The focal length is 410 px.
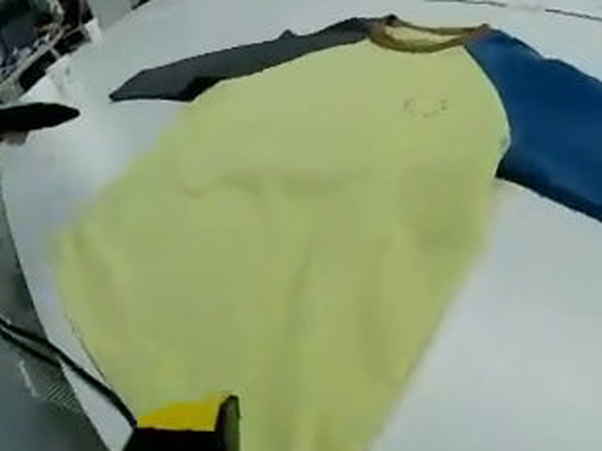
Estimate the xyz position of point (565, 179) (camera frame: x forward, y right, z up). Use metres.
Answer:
(0.200, 0.149, 0.027)

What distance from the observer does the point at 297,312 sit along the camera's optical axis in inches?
8.23

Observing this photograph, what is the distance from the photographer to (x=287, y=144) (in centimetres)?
31.8

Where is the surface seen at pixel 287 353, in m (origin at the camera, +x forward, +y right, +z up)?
(0.195, -0.009, -0.061)

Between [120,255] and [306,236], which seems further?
[120,255]

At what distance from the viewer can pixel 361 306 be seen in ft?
0.644

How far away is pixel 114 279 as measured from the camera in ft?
0.945

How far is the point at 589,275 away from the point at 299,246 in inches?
6.18

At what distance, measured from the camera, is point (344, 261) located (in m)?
0.220

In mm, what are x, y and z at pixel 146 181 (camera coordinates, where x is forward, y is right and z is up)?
(365, -146, 38)

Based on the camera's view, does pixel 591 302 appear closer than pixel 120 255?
Yes

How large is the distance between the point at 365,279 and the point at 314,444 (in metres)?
0.086

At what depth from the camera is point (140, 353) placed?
0.231 m

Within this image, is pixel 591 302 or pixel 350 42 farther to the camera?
pixel 350 42

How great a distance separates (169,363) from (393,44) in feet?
1.134

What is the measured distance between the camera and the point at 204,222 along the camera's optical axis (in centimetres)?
28.9

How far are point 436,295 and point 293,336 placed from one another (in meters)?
0.073

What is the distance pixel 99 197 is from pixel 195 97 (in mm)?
168

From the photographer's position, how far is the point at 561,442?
4.70 inches

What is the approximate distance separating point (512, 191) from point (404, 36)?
0.253 metres

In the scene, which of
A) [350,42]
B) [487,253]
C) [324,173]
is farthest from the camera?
[350,42]

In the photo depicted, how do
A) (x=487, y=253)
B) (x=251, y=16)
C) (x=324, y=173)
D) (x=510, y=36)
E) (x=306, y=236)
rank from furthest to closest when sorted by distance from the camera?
(x=251, y=16) > (x=510, y=36) > (x=324, y=173) > (x=306, y=236) > (x=487, y=253)

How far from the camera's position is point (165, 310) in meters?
0.246
